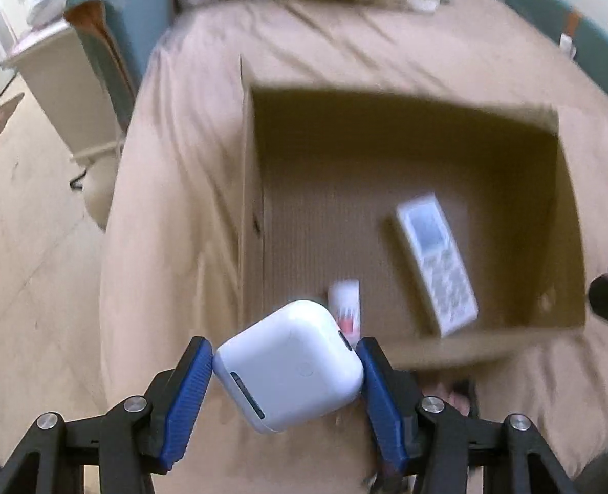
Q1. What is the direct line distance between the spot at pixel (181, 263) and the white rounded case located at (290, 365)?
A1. distance from the spot at pixel (181, 263) to the white rounded case located at (290, 365) is roughly 218 millimeters

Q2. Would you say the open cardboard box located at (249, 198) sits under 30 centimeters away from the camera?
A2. Yes

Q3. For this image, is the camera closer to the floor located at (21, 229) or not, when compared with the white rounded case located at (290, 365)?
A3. No

